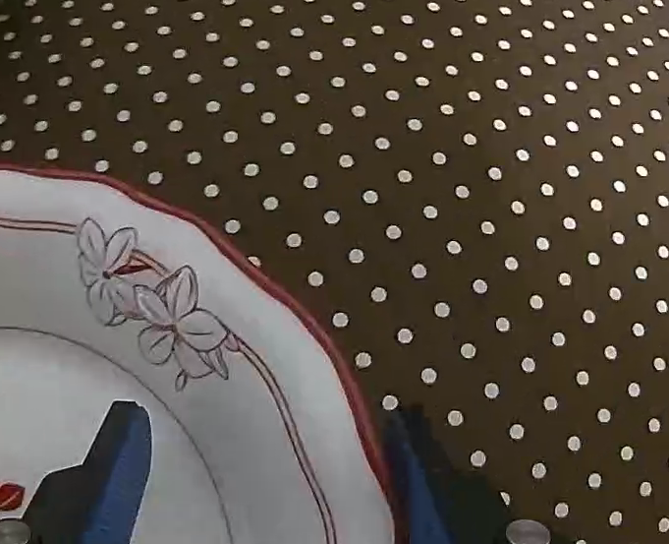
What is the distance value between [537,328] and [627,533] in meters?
0.06

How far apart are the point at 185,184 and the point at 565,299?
105mm

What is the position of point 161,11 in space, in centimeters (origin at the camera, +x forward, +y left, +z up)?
(17.7, 5.4, 8.4)

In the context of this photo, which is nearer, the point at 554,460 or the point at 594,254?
the point at 554,460

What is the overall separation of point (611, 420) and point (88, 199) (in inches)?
5.34

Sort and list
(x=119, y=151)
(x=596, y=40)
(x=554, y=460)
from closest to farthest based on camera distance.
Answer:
(x=554, y=460)
(x=119, y=151)
(x=596, y=40)

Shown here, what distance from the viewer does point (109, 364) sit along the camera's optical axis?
12.6 cm

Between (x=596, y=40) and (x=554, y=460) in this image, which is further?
(x=596, y=40)

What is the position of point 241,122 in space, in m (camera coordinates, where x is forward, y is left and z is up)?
(0.164, 0.026, 0.042)

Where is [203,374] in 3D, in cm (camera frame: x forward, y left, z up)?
(11.7, 2.6, -2.0)

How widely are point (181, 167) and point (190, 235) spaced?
4.9cm

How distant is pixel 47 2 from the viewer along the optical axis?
0.585 ft

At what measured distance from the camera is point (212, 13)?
7.01 inches

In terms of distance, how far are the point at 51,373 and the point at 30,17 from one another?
128 millimetres

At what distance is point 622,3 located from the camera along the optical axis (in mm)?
195

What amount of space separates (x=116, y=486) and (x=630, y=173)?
162 millimetres

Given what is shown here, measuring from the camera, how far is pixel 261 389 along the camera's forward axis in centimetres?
11.1

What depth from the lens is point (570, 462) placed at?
13.8 cm

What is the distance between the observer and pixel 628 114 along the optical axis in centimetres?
17.6

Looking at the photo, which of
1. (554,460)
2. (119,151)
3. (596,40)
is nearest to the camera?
(554,460)

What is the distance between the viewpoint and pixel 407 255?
15.4cm

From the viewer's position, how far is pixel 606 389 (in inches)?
5.70

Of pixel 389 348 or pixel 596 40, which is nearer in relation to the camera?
pixel 389 348
